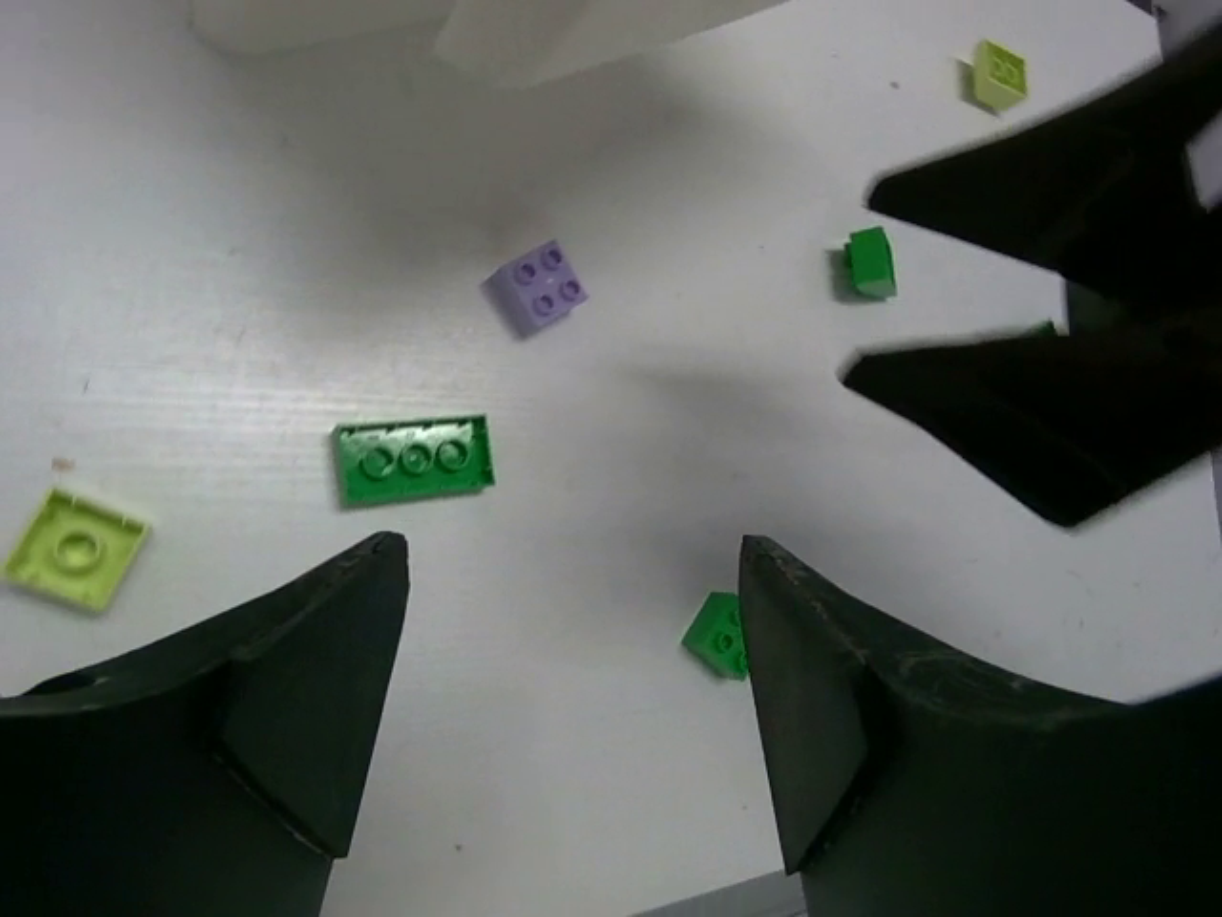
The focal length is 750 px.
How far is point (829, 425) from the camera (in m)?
0.44
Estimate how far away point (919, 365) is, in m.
0.20
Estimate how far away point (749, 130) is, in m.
0.44
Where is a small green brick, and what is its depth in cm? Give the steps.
Pixel: (388, 463)
Endpoints: (336, 467), (489, 448)
Apparent span = sqrt((489 - 336)**2 + (467 - 448)**2) = 154 px
True span ~ 6.6 cm
Depth = focal length * true span / apparent span = 750 * 6.6 / 154 = 32.1 cm
